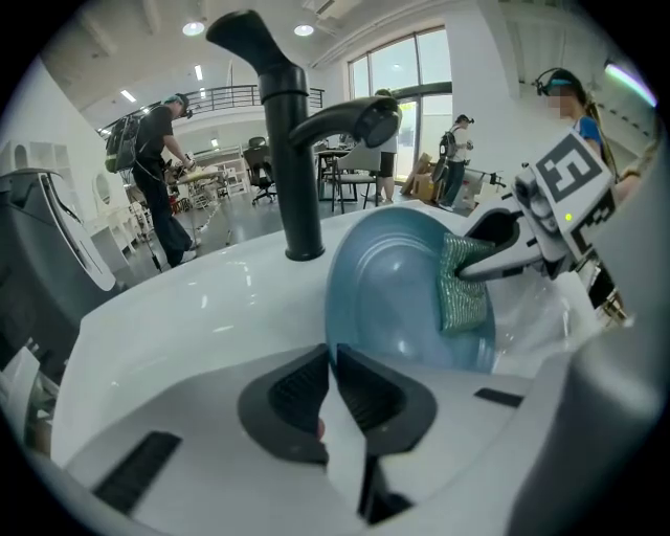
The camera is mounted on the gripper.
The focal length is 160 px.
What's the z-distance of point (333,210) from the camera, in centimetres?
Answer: 188
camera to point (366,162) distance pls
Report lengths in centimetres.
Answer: 129
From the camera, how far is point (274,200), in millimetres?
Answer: 2699
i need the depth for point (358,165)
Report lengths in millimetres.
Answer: 1299
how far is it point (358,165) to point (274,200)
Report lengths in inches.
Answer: 76
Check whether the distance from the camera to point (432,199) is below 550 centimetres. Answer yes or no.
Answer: Yes
